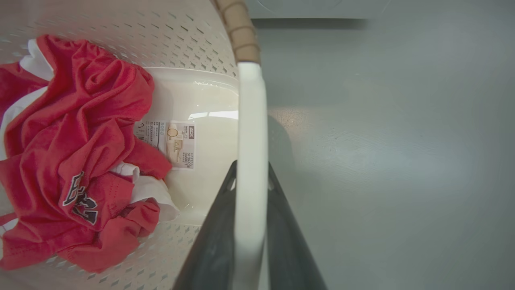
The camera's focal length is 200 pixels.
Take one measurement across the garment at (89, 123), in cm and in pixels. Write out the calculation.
Physical size ≈ 20.8 cm
Endpoints: (89, 42), (89, 271)
Size in pixels = 271 − 42 = 229 px
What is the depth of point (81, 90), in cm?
16.4
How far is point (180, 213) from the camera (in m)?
0.249
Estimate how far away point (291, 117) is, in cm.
21.1
